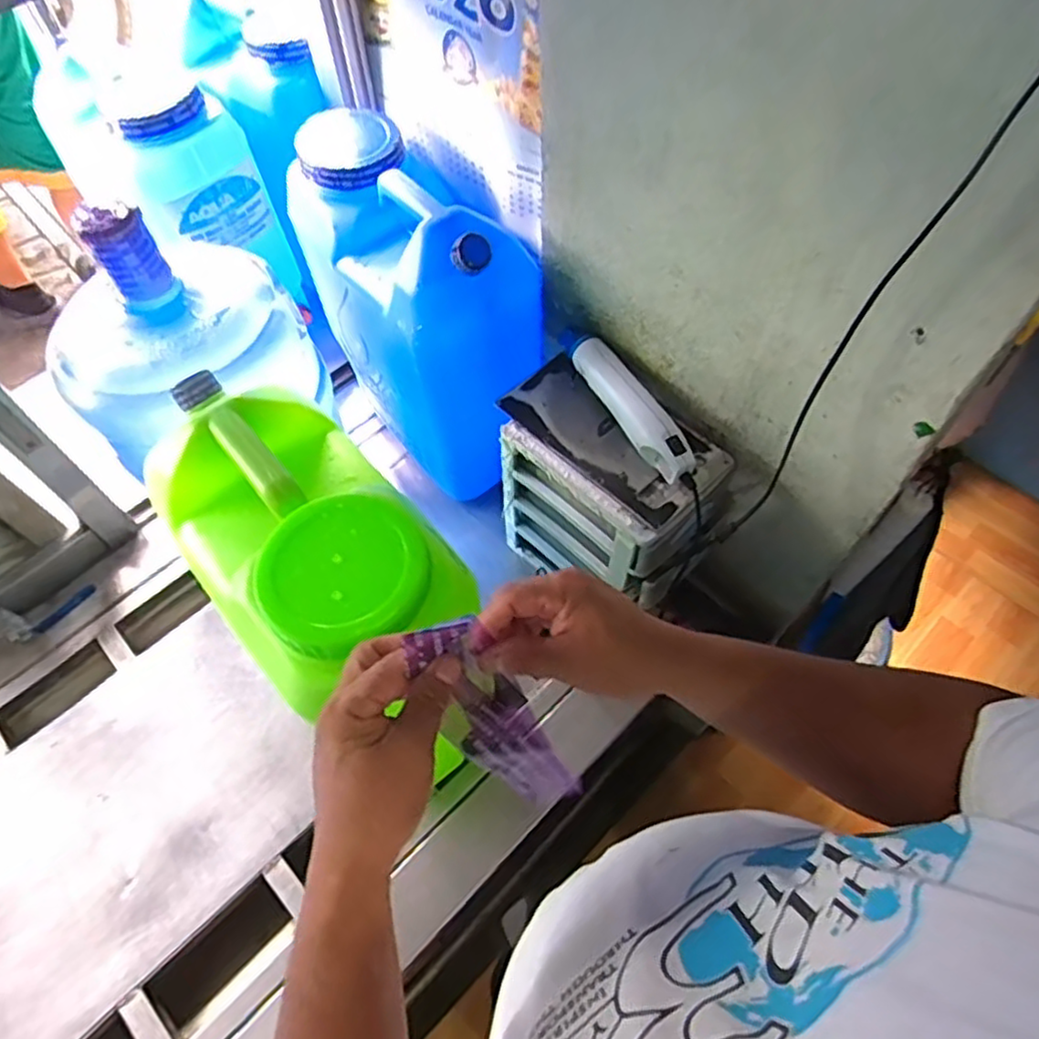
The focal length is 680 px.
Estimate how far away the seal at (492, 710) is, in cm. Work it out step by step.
Edge pixels: (432, 627), (545, 805)
Actual size: about 13.3 cm
Size in the image = sqrt((545 - 432)^2 + (805 - 627)^2) = 211 px
Depth = focal length * actual size / size in the image = 680 * 13.3 / 211 = 42.9 cm
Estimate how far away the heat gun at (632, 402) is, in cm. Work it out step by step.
Edge pixels: (577, 338), (686, 474)
Actual size: about 18.8 cm
Size in the image = sqrt((686 - 577)^2 + (474 - 338)^2) = 174 px
Depth = focal length * actual size / size in the image = 680 * 18.8 / 174 = 73.5 cm
